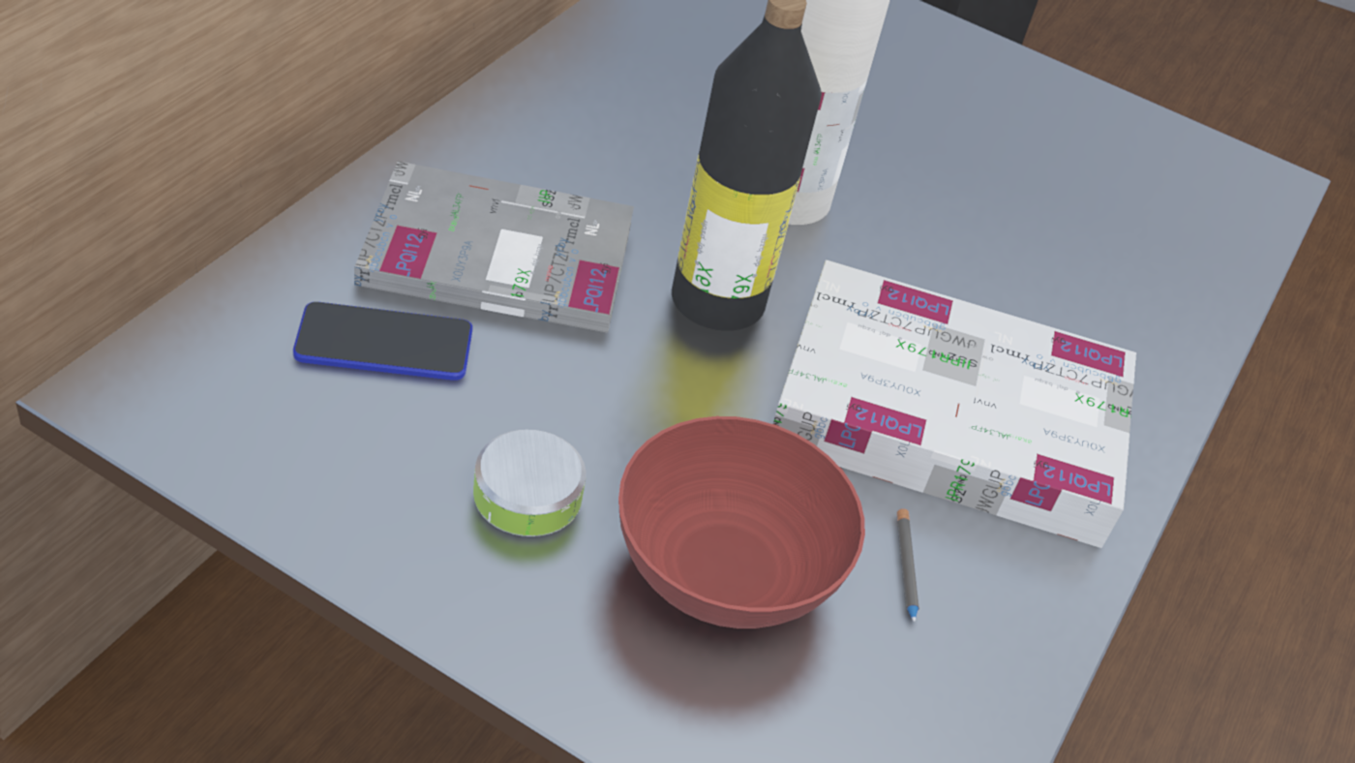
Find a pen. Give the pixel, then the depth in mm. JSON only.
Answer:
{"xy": [908, 563], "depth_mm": 1178}

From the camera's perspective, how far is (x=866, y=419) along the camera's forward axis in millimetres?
1222

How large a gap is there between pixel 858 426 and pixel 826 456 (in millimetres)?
68

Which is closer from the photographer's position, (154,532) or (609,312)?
(609,312)

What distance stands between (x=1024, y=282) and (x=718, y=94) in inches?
16.57

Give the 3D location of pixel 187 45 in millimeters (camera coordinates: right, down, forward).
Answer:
(-445, -305, 1371)

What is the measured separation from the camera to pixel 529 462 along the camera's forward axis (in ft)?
3.797

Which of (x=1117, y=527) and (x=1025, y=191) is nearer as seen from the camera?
(x=1117, y=527)

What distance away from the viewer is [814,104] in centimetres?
119.8

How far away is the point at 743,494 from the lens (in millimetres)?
1192

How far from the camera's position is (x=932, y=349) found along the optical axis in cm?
129.4

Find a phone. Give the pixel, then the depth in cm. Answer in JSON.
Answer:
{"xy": [383, 341], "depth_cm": 126.1}

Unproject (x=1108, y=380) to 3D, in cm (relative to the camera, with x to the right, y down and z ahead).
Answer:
(37.2, -0.1, 130.0)

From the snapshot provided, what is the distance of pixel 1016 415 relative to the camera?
1.252 metres

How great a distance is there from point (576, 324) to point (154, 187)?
0.440 m

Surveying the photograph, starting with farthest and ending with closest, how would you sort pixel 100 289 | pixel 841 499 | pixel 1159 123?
pixel 1159 123 → pixel 100 289 → pixel 841 499

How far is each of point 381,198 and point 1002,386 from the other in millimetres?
589

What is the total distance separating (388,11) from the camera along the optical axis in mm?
1630

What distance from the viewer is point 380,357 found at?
124.7cm
